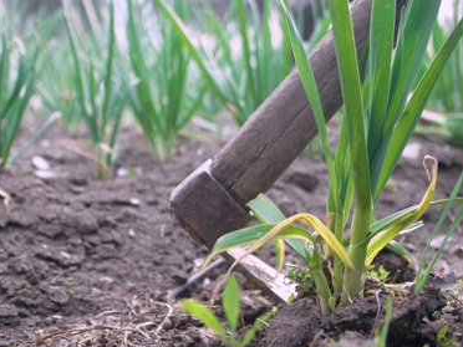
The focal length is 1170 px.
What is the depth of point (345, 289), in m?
0.857
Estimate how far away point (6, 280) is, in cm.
102.3
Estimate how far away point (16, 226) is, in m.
1.086
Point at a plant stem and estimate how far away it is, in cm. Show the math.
Position in the image: (357, 251)
Edges: (349, 302), (367, 202)
Size in the image = √((367 − 349)² + (302 − 202)²) = 102 px
True size ≈ 7.4 cm
Distance = focal length × true size / size in the image = 1170 × 7.4 / 102 = 84.9 cm
